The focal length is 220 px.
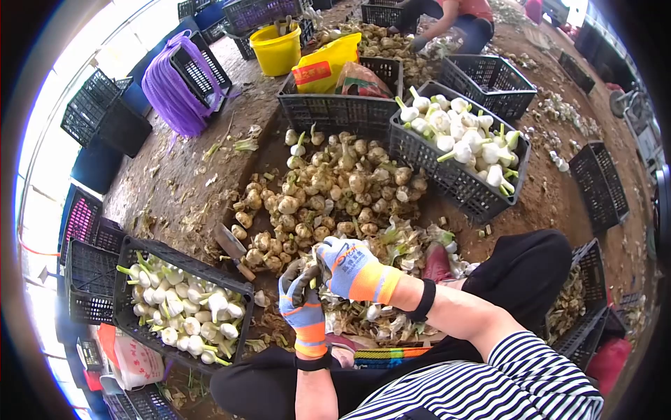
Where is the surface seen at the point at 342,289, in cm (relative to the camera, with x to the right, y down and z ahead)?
(-0.3, 10.3, 30.8)

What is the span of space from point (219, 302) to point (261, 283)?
251mm

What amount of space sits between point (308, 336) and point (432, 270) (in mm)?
430

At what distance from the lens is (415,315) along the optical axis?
0.298 m

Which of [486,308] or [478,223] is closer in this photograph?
[486,308]

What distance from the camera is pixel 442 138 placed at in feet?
1.750

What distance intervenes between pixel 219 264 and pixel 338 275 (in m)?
0.588

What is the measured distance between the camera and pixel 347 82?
620mm

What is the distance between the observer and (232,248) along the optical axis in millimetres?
674

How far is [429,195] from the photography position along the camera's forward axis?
71.0cm

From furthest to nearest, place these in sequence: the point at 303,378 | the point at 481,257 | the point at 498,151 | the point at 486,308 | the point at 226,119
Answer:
the point at 226,119
the point at 481,257
the point at 498,151
the point at 303,378
the point at 486,308

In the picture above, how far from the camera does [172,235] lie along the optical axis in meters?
0.669

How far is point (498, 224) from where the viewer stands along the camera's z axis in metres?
0.655

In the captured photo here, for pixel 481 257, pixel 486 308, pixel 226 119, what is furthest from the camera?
pixel 226 119

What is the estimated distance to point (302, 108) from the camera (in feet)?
2.346

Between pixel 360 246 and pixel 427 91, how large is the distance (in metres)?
0.618

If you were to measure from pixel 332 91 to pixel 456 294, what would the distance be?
77.3 cm

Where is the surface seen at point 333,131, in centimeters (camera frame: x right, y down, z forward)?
(-4.5, -35.3, 81.1)

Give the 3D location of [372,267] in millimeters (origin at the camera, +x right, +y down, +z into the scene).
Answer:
(42, 72, 316)

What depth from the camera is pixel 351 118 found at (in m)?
0.733

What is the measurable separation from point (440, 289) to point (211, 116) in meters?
1.132

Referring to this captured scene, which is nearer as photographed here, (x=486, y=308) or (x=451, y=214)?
(x=486, y=308)
